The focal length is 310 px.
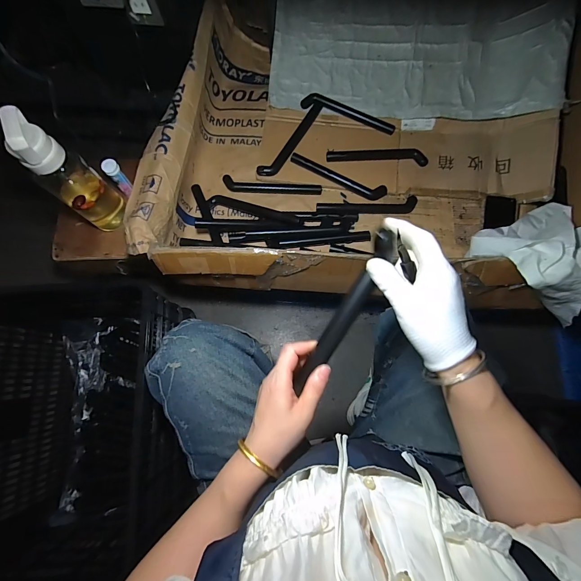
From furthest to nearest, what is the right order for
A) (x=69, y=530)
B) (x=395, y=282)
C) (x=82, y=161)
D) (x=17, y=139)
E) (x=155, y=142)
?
1. (x=69, y=530)
2. (x=155, y=142)
3. (x=82, y=161)
4. (x=17, y=139)
5. (x=395, y=282)

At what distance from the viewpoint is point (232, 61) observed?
2.719 feet

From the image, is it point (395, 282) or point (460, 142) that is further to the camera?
point (460, 142)

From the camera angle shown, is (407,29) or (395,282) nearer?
(395,282)

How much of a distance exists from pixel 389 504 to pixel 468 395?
12.6cm

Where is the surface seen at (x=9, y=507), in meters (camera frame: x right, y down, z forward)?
(-0.602, 0.464, 0.655)

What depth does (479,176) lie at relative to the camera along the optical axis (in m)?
0.73

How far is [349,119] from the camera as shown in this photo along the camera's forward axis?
78.2cm

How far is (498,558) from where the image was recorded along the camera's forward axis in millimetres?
206

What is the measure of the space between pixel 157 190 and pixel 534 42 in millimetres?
869

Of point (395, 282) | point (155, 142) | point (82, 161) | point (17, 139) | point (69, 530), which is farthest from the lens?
point (69, 530)

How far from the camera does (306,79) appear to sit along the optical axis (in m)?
0.77

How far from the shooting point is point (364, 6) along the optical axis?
750 millimetres

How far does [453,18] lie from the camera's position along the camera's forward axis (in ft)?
2.38

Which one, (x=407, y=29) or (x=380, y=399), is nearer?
(x=380, y=399)

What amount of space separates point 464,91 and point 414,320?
2.403 ft

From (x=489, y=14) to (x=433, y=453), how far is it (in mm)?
947

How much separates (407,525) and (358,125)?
2.682 ft

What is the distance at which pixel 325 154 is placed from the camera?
758 millimetres

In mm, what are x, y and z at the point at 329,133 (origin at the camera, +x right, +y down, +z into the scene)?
(99, -398, 776)

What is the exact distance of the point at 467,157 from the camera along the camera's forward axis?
0.74 metres

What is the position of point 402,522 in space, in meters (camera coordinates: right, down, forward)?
(0.085, 0.176, 0.231)

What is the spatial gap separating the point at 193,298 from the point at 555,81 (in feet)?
3.29
